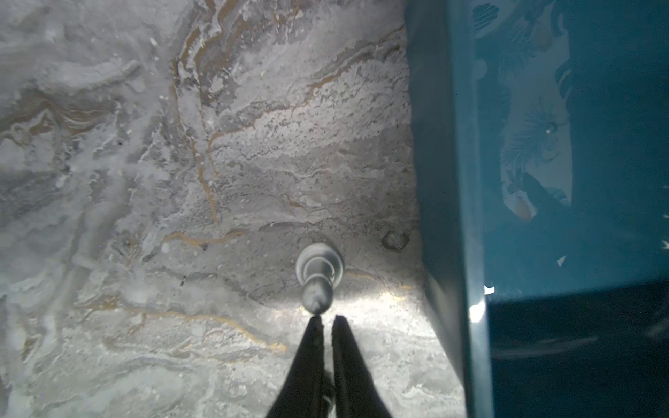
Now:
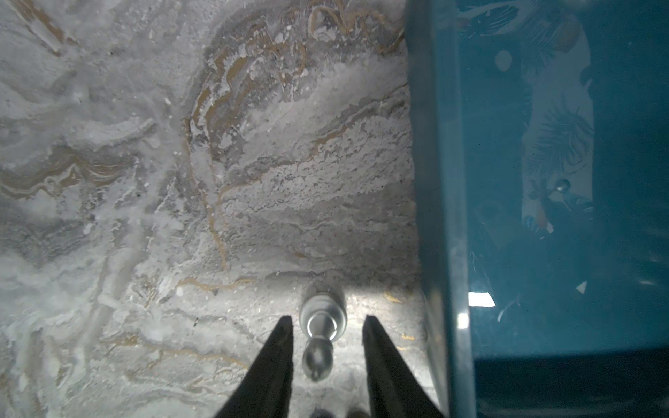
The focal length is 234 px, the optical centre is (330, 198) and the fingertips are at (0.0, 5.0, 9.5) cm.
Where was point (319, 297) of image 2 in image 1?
[315, 247]
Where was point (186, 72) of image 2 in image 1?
[173, 11]
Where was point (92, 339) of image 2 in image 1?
[65, 304]
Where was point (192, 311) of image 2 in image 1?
[179, 269]
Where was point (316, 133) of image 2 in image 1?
[312, 77]
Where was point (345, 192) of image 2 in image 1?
[341, 138]
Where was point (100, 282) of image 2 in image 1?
[75, 241]
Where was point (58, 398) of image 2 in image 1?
[24, 374]
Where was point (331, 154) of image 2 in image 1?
[326, 98]
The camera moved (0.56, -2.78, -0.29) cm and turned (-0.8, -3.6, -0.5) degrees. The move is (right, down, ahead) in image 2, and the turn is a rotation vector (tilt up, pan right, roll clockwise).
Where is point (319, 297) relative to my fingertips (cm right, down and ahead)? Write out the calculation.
In image 1: (315, 247)
Lens distortion: small
Corrected for the turn = (315, 247) rotated by (0.8, 3.6, 0.5) degrees = (329, 243)
Disparity in y = 243 - 297 = -54 px
Pixels from centre = 243 - 198 = 45 px
Depth = (focal length * move down - pixels from centre * move ahead) / disparity = (234 * (-2.78) - 45 * (-0.29)) / (-54) = (-650.52 - (-13.05)) / (-54) = -637.47 / (-54) = 11.8 cm
Right of the camera: about -0.5 cm
Down from the camera: about 4.7 cm
From the fingertips = (right, down, depth) - fingertips = (-0.5, 4.7, 11.8) - (0.0, 5.0, 9.5) = (-0.5, -0.3, 2.3) cm
Between the fingers? no
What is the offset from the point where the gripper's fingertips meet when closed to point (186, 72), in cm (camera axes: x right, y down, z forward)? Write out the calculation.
In image 1: (173, 11)
Lens distortion: small
Corrected for the turn = (173, 11) rotated by (0.8, 3.6, 0.5) degrees = (193, 12)
Disparity in y = 12 - 72 = -60 px
Pixels from centre = 12 - 198 = -186 px
Depth = (focal length * move down - pixels from centre * move ahead) / disparity = (234 * (-2.78) - (-186) * (-0.29)) / (-60) = (-650.52 - 53.94) / (-60) = -704.46 / (-60) = 11.7 cm
Right of the camera: about -7.2 cm
Down from the camera: about -5.8 cm
From the fingertips = (right, down, depth) - fingertips = (-7.2, -5.8, 11.7) - (0.0, 5.0, 9.5) = (-7.2, -10.8, 2.2) cm
Between the fingers? no
